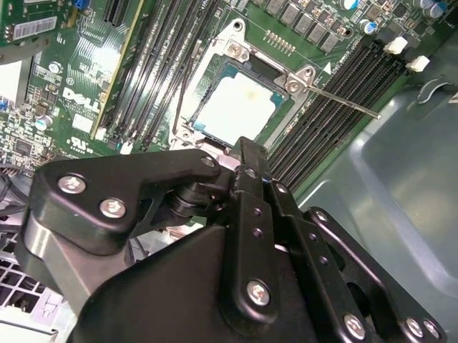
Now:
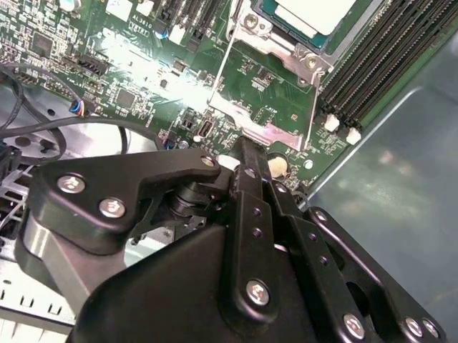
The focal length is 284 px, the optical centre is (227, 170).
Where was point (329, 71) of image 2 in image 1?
hidden
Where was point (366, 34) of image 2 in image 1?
[282, 141]
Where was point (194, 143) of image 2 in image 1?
hidden
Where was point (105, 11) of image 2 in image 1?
[72, 125]
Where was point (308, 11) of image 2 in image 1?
[230, 129]
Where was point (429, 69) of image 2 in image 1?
[335, 166]
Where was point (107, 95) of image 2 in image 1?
hidden
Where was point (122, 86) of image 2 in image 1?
hidden
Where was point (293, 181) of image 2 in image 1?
hidden
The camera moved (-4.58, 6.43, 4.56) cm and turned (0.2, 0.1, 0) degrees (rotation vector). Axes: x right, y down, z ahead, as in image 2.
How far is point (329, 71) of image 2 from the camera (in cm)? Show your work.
Match in image 1: hidden, so can't triangulate
Estimated depth ~ 18.8 cm
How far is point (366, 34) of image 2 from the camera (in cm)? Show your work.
Match in image 1: (282, 141)
Lens distortion: small
Without the rotation = (282, 141) rotated by (-0.2, -0.1, 0) degrees = (281, 142)
Parallax in y = 142 - 34 = 108 px
Pixels from centre = 142 - 170 = -28 px
Depth = (focal length * move down - pixels from centre * move ahead) / parallax = (284 * 6.43 - (-28) * 4.56) / 108 = (1826.12 - (-127.68)) / 108 = 1953.8 / 108 = 18.1 cm
